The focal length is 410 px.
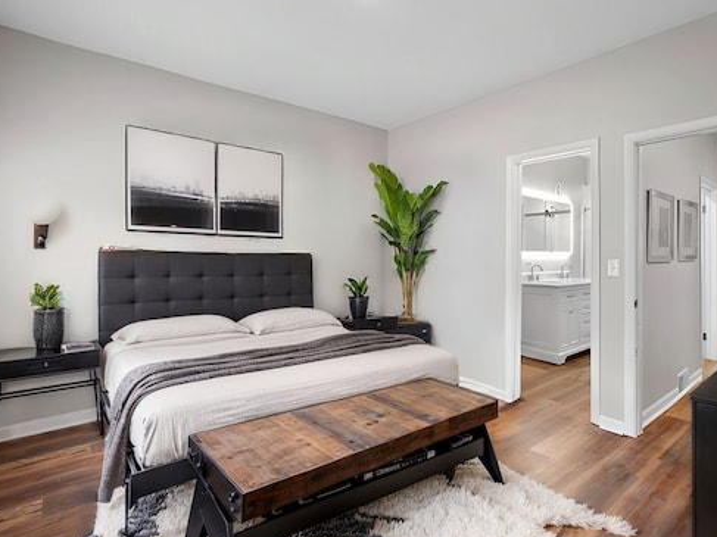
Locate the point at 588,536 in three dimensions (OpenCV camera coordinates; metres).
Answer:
(1.02, 1.18, 1.82)

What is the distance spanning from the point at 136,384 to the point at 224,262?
1.61 m

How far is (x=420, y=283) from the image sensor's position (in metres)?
4.38

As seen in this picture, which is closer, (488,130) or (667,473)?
(667,473)

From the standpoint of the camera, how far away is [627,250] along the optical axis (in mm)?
2771

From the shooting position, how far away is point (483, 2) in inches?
89.7

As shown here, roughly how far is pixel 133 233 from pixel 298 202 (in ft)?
4.84

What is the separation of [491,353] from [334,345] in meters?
1.68

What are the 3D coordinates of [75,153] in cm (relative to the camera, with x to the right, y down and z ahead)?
(-202, -82, 293)

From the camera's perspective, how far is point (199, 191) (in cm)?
345

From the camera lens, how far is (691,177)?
3757 millimetres

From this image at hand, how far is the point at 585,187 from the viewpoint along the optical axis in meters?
5.75

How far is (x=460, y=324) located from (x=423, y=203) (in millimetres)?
1255

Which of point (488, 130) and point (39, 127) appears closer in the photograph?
point (39, 127)

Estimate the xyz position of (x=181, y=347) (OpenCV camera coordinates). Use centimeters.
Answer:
(-114, 51, 267)

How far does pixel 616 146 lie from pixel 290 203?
275cm

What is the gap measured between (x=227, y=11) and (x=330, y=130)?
1.89m

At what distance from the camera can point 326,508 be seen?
1622mm

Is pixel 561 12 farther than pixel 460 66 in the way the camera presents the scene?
No

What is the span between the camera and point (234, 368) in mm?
2203

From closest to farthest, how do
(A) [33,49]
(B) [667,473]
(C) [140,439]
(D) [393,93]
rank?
(C) [140,439] < (B) [667,473] < (A) [33,49] < (D) [393,93]

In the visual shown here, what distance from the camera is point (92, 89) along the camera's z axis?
9.76 feet

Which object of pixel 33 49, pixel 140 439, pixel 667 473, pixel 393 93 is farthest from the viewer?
pixel 393 93
